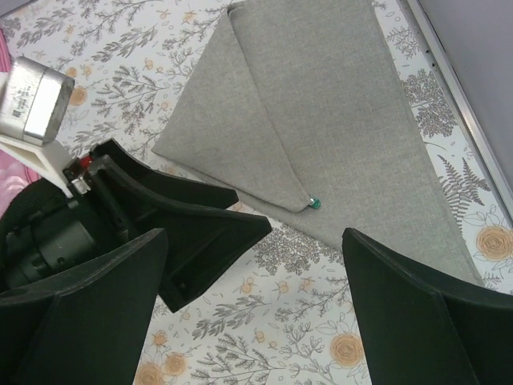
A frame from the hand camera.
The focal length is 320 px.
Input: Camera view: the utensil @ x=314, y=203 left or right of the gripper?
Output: right
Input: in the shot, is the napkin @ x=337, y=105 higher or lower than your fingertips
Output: Higher.
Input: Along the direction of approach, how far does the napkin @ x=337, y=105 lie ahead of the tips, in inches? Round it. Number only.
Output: 11
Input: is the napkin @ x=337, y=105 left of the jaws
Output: No.
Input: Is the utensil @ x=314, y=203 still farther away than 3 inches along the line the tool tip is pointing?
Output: Yes.
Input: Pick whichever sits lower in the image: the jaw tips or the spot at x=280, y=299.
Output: The spot at x=280, y=299.
